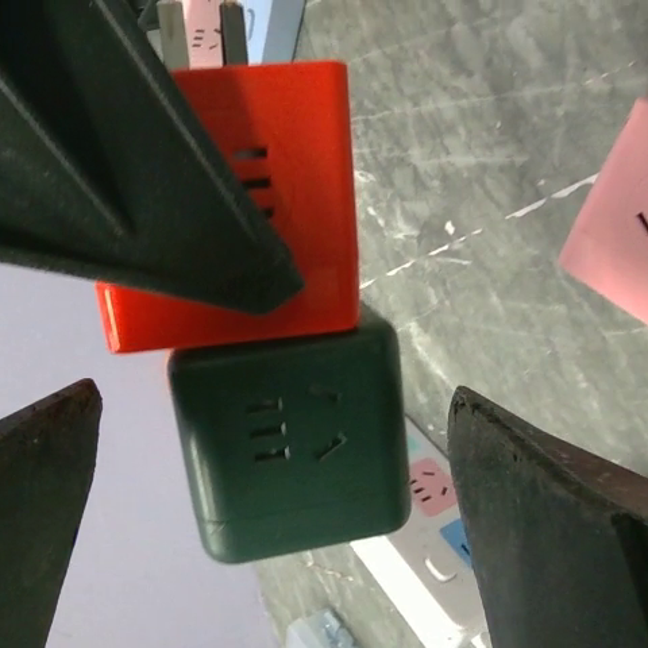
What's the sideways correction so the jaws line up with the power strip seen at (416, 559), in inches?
Right 2.6 in.

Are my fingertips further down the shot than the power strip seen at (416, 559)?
No.

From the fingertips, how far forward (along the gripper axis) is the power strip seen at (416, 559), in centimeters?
1.5 cm.

